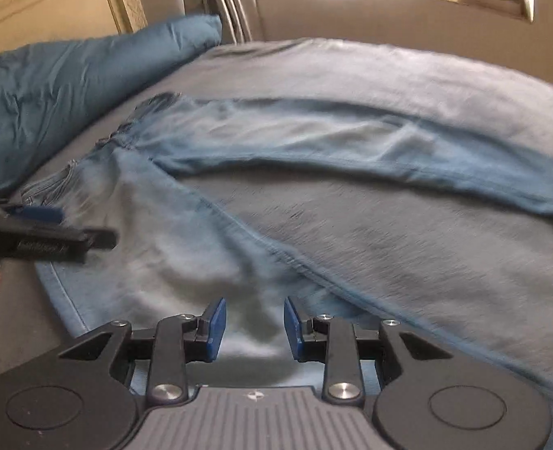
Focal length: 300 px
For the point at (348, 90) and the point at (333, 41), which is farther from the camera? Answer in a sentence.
Comparing the point at (348, 90) with the point at (333, 41), the object at greater depth is the point at (333, 41).

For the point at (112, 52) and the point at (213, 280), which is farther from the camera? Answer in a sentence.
Comparing the point at (112, 52) with the point at (213, 280), the object at greater depth is the point at (112, 52).

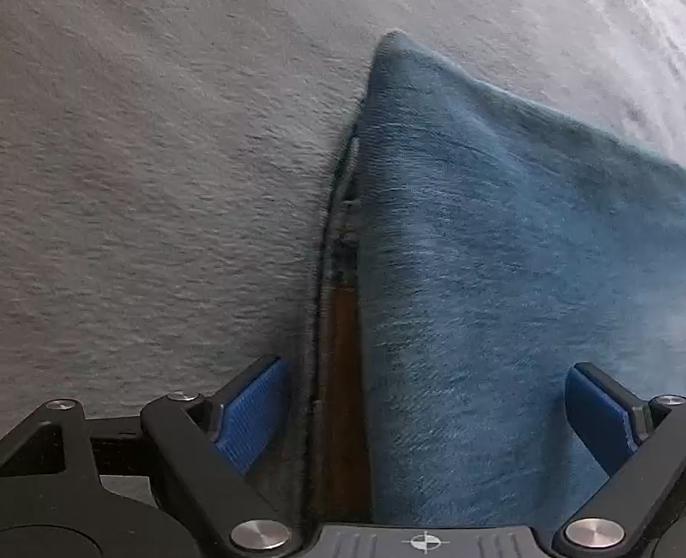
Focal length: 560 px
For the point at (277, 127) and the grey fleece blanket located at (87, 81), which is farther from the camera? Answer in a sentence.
Comparing the point at (277, 127) with the grey fleece blanket located at (87, 81), the object at greater depth is the point at (277, 127).

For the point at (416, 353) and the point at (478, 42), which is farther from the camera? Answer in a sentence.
Comparing the point at (416, 353) with the point at (478, 42), the object at greater depth is the point at (478, 42).

